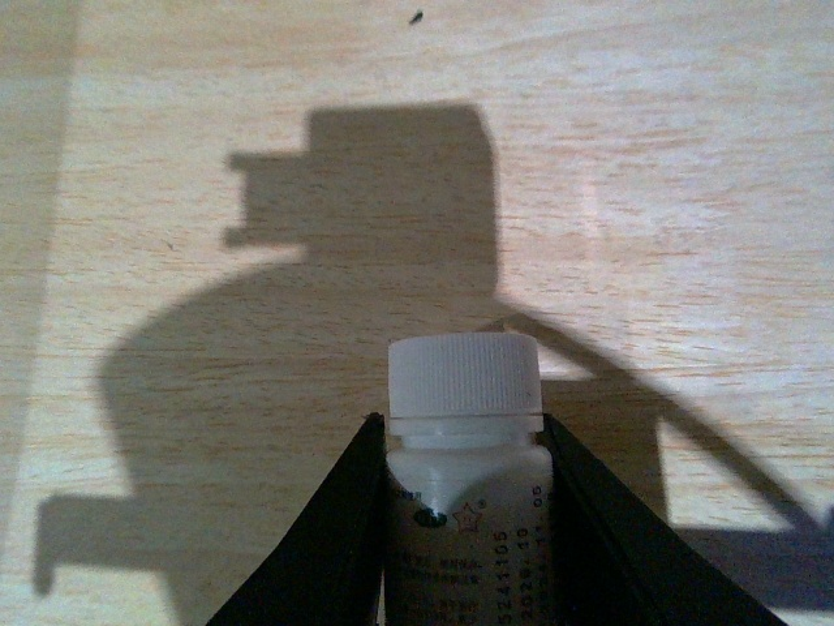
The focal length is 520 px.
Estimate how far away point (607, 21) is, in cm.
12.2
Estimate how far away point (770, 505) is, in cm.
10.2
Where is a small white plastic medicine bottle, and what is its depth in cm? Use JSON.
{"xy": [471, 479], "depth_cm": 7.7}
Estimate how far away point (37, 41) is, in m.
0.14
